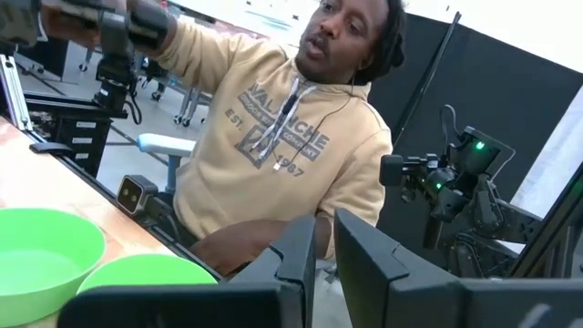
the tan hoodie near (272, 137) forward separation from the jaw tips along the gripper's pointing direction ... 41 centimeters.
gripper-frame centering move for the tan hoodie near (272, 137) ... 5 centimeters to the left, then 7 centimeters down.
